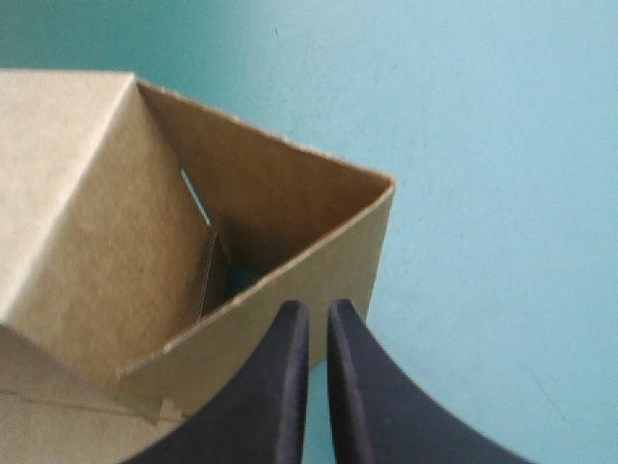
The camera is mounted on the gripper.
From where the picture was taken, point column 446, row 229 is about 33 centimeters away.
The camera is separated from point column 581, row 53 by 37 centimeters.
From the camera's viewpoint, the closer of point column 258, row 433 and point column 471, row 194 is point column 258, row 433.
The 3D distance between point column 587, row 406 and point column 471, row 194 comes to 15 centimeters.
